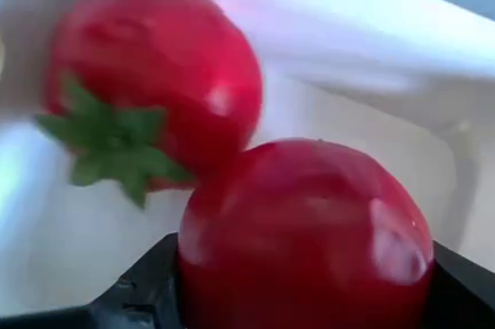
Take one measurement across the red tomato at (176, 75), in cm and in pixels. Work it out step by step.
Real size ≈ 6.3 cm
Edges: (61, 23), (258, 113)
Size in pixels = √((258 − 61)² + (113 − 23)²) = 217 px
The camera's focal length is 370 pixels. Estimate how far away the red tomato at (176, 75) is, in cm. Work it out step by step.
Depth = focal length × real size / size in pixels = 370 × 6.3 / 217 = 10.7 cm
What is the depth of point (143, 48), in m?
0.103
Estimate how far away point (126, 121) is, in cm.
11.0
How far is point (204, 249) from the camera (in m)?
0.081
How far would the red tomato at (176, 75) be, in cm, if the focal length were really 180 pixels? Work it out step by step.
Depth = focal length × real size / size in pixels = 180 × 6.3 / 217 = 5.2 cm
